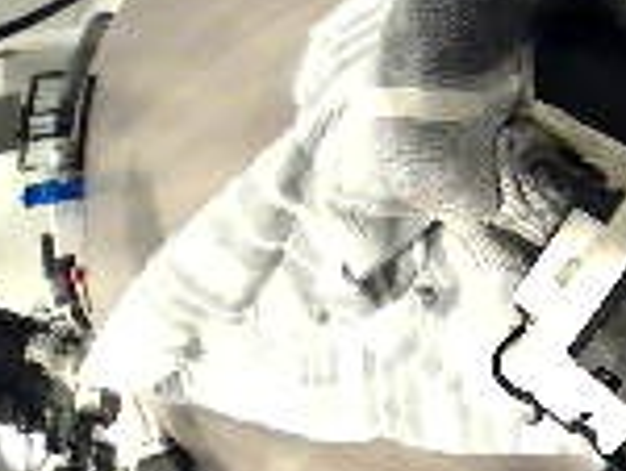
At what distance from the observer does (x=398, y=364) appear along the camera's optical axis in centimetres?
16.9

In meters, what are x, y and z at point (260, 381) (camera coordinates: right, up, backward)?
(-0.053, -0.127, -0.274)

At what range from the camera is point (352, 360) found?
0.644 ft

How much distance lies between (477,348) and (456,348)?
12 millimetres

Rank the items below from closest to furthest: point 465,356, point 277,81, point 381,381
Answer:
point 465,356 < point 381,381 < point 277,81

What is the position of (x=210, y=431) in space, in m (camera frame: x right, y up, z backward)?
(-0.183, -0.288, -0.448)

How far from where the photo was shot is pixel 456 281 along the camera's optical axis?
0.478ft

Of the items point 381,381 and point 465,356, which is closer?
point 465,356

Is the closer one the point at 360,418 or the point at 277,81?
the point at 360,418

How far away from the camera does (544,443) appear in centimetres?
10.1

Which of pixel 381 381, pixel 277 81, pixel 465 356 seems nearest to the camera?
pixel 465 356

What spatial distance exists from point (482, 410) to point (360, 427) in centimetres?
8.8

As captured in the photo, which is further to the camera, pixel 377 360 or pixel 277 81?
pixel 277 81

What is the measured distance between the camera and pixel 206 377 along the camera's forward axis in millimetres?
356

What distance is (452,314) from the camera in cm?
14.8

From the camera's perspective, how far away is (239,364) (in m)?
0.304

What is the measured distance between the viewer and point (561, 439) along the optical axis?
9.5 centimetres

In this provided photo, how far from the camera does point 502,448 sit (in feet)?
0.389

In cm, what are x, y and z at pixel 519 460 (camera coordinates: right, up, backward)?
(11.9, -13.5, -12.9)

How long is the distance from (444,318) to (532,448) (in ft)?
0.281

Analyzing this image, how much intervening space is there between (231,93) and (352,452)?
0.349 metres

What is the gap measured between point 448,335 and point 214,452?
1.627ft

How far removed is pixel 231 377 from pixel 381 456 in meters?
0.176
